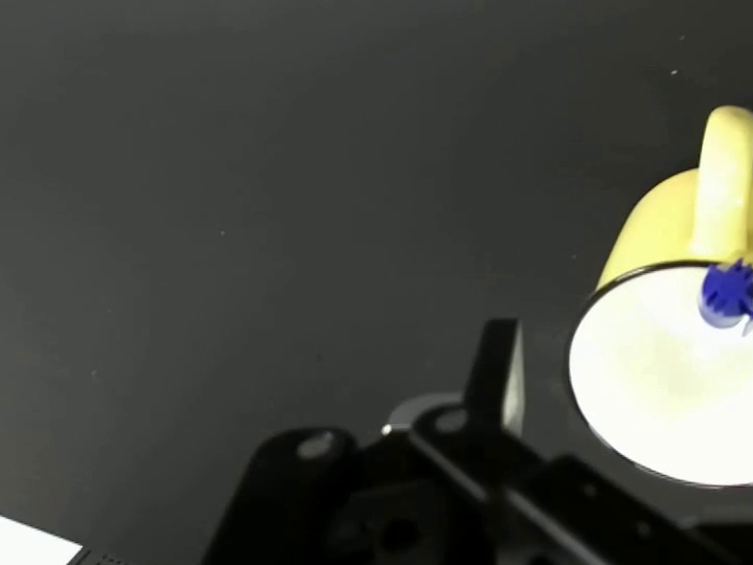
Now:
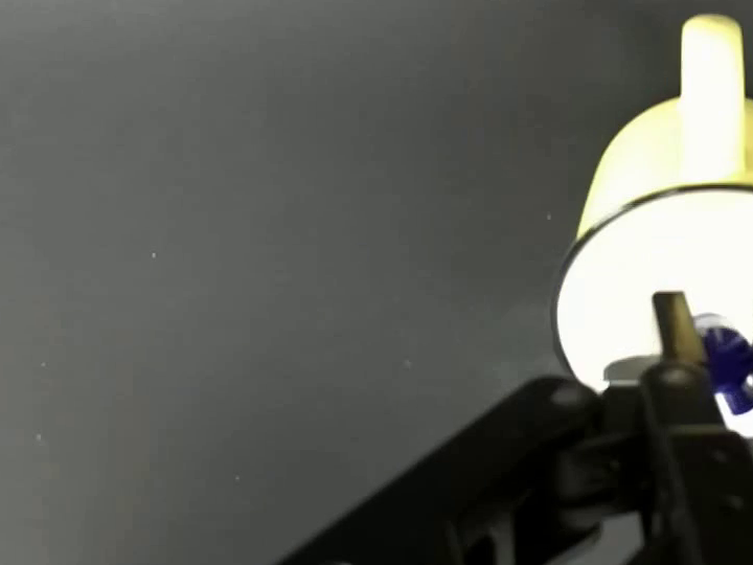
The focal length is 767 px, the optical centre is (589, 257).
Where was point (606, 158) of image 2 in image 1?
[633, 215]
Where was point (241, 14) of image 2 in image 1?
[333, 43]
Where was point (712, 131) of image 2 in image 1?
[718, 216]
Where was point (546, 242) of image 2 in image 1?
[573, 278]
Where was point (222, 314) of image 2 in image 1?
[278, 296]
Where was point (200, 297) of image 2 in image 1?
[261, 278]
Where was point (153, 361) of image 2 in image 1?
[211, 327]
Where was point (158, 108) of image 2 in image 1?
[250, 112]
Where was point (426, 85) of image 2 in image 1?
[485, 125]
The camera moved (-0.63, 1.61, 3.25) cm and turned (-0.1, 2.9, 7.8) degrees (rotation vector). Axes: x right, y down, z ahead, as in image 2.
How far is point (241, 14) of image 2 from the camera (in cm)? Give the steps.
Match in image 1: (333, 43)
Lens distortion: small
Corrected for the turn = (333, 43) rotated by (0.1, -2.9, -7.8) degrees = (262, 78)
Parallax in y = 78 − 14 = 64 px
Pixels from centre = 78 − 257 = -179 px
Depth = (focal length × move down − pixels from centre × move ahead) ÷ parallax = (767 × 1.61 − (-179) × 3.25) ÷ 64 = (1234.87 − (-581.75)) ÷ 64 = 1816.62 ÷ 64 = 28.4 cm
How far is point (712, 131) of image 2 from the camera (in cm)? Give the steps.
Match in image 1: (718, 216)
Lens distortion: small
Corrected for the turn = (718, 216) rotated by (0.1, -2.9, -7.8) degrees = (672, 201)
Parallax in y = 201 − 131 = 70 px
Pixels from centre = 201 − 257 = -56 px
Depth = (focal length × move down − pixels from centre × move ahead) ÷ parallax = (767 × 1.61 − (-56) × 3.25) ÷ 70 = (1234.87 − (-182)) ÷ 70 = 1416.87 ÷ 70 = 20.2 cm
